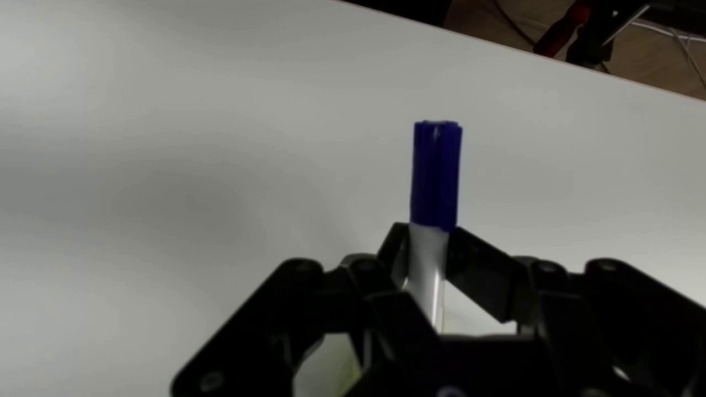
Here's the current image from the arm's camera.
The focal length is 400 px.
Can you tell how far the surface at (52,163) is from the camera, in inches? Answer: 12.1 in.
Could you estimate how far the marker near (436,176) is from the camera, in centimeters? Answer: 15.4 cm.
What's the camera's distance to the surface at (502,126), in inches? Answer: 12.6 in.
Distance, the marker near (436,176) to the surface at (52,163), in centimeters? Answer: 30.2 cm.
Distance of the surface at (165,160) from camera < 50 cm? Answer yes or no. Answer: Yes.
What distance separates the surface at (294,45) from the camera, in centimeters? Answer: 32.8 cm.
